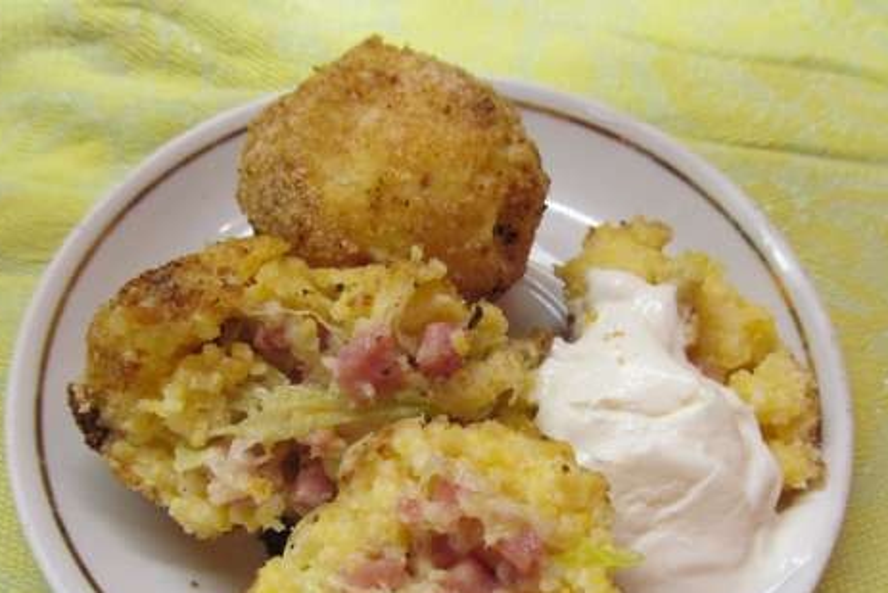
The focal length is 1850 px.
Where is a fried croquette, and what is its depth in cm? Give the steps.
Position in the image: (277, 375)
Opposite edges: (77, 413), (537, 344)
Span in pixels = √((537 - 77)² + (413 - 344)²) = 465 px
Real span ≈ 8.3 cm
Depth = focal length · real span / span in pixels = 1850 · 8.3 / 465 = 33.0 cm
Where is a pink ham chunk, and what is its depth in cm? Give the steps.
Position in the image: (369, 365)
Opposite edges: (353, 400), (388, 331)
Span in pixels = √((388 - 353)² + (400 - 331)²) = 77 px
Real span ≈ 1.4 cm
Depth = focal length · real span / span in pixels = 1850 · 1.4 / 77 = 33.6 cm
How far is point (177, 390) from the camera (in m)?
0.328
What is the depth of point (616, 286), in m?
0.365
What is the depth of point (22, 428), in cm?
34.7
